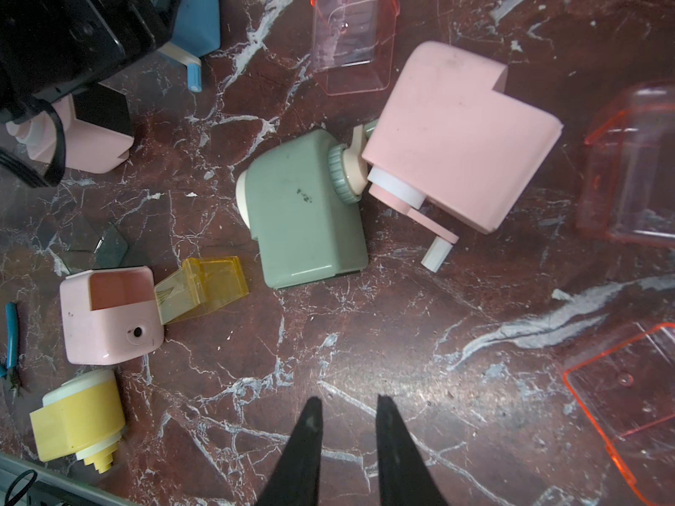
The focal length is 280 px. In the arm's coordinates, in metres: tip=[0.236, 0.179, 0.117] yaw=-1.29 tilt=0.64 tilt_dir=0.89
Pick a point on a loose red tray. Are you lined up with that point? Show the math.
Loose red tray: pixel (659, 162)
Going straight down, the gripper lands at: (409, 337)
Gap right in the image ~ 0.104 m
Gap up in the image ~ 0.082 m
Image right, in the arm's axes = (cos(yaw), sin(yaw)) = (cos(-1.29), sin(-1.29)) = (0.277, -0.961)
Image up, in the arm's axes = (-sin(yaw), cos(yaw)) = (0.961, 0.277)
Move = gap right * image right + gap up * image up = 0.104 * (0.277, -0.961) + 0.082 * (0.961, 0.277) = (0.108, -0.077) m
New position = tip + move = (0.236, 0.179) + (0.108, -0.077) = (0.344, 0.102) m
Distance to move = sqrt(0.108**2 + (-0.077)**2) = 0.133 m
Lined up (within 0.02 m)? 0.133 >= 0.02, so no
